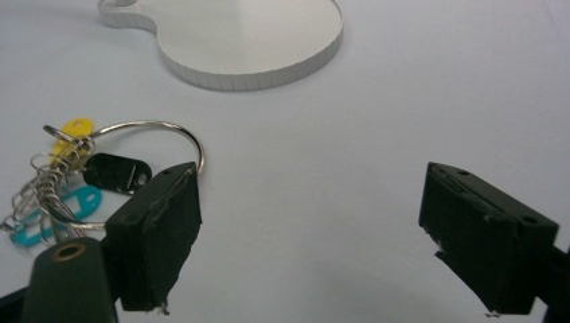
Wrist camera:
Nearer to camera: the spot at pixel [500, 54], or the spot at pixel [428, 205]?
spot at pixel [428, 205]
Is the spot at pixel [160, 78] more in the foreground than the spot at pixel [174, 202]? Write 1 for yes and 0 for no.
0
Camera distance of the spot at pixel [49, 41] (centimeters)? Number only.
28.7
